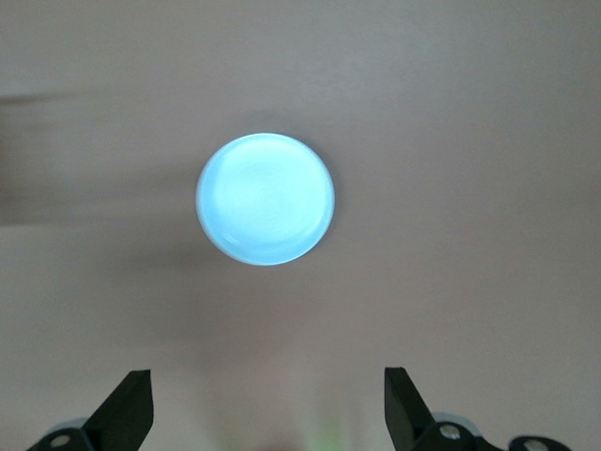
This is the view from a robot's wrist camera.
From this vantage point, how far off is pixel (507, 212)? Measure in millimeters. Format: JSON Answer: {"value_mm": 574}
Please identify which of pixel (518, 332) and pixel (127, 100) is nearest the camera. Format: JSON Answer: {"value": "pixel (127, 100)"}
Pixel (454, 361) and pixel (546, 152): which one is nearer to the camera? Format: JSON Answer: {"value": "pixel (546, 152)"}
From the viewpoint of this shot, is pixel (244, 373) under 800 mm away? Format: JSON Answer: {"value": true}
